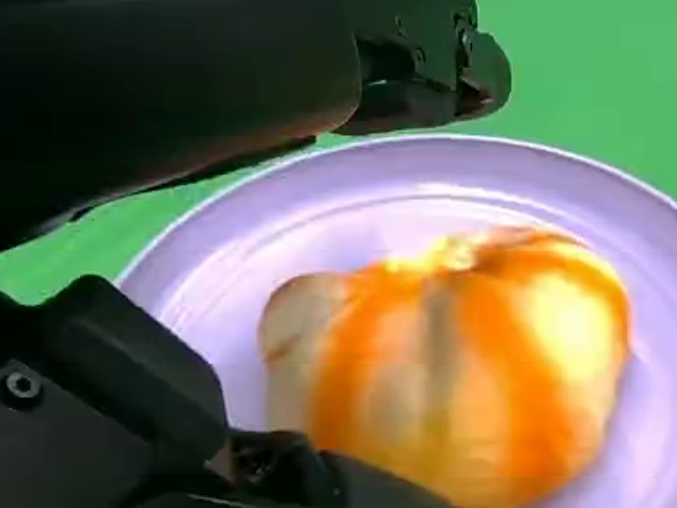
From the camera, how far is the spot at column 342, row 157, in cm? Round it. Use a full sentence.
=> The camera sees the spot at column 342, row 157 at a depth of 28 cm.
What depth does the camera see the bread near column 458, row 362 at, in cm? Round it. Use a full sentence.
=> The z-distance from the camera to the bread near column 458, row 362 is 16 cm.
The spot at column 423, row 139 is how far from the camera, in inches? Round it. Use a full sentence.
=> The distance between the lens and the spot at column 423, row 139 is 11 in.
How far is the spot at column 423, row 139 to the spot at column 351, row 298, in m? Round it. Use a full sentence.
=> The Euclidean distance from the spot at column 423, row 139 to the spot at column 351, row 298 measures 0.11 m.
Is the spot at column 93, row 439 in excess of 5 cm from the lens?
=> Yes
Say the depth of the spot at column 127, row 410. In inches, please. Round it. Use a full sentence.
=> The spot at column 127, row 410 lies at roughly 4 in from the camera.
